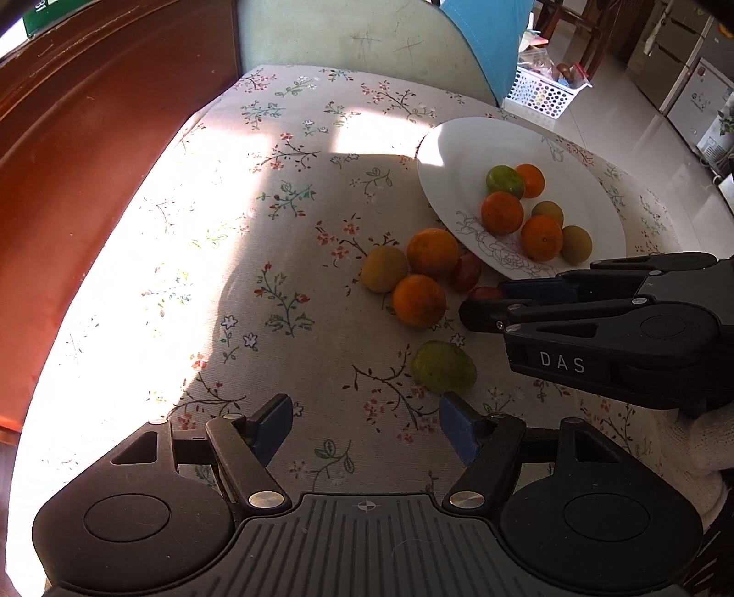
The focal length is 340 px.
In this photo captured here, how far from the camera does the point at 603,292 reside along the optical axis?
156mm

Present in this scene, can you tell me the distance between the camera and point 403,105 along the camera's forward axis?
30.1 cm

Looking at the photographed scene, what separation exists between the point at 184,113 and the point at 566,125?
4.315 ft

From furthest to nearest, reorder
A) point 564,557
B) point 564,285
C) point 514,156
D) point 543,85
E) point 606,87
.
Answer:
point 606,87 > point 543,85 > point 514,156 > point 564,285 > point 564,557

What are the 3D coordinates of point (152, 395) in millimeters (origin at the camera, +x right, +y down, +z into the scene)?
(-126, 45, 168)

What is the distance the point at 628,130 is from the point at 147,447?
80.83 inches

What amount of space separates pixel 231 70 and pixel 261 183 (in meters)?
0.206

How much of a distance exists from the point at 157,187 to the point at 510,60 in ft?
1.232

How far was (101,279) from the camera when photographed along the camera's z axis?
0.631 ft

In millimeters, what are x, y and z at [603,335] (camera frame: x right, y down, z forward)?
(79, 6, 96)

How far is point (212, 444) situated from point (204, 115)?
32.4 centimetres

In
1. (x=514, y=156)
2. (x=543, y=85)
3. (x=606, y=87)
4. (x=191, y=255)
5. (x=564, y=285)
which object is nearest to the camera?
(x=564, y=285)

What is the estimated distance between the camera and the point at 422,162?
0.249 meters

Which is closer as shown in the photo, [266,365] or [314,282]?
[266,365]

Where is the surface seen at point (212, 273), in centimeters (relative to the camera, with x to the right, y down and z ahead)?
(-10.2, -2.9, 20.6)

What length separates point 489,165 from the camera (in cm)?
27.2

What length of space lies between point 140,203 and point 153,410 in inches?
6.66

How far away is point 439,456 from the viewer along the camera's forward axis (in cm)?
17.2

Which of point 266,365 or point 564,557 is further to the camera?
point 266,365

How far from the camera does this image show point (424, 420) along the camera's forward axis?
181 mm

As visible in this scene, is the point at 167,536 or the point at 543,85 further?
the point at 543,85

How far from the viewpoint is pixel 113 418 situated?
6.18 inches

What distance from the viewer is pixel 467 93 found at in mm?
319
